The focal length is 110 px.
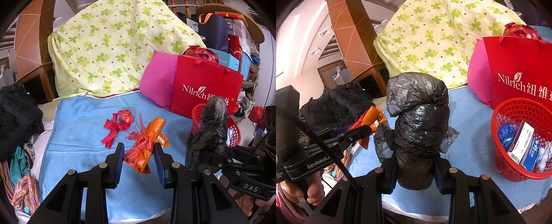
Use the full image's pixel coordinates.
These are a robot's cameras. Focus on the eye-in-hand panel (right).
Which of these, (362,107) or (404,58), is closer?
(362,107)

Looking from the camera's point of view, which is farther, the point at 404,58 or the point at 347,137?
the point at 404,58

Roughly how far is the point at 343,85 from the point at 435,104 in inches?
52.90

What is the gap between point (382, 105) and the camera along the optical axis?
3.202 feet

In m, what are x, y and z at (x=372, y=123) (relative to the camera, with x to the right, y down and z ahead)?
(-0.066, 0.017, 0.166)

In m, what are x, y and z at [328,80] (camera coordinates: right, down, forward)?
(-3.577, -1.397, 3.419)

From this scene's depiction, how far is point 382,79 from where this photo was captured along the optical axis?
1.181 metres

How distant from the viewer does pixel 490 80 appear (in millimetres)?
390

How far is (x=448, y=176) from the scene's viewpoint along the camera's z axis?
0.220 ft

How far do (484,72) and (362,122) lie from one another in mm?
534

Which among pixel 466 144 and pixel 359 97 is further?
pixel 359 97

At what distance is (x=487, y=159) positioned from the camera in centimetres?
24.7

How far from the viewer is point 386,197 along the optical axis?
10.98 inches

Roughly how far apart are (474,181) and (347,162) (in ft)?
2.081

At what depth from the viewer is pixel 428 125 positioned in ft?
0.275

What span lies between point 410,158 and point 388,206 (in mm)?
390

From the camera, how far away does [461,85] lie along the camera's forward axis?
86.4 centimetres
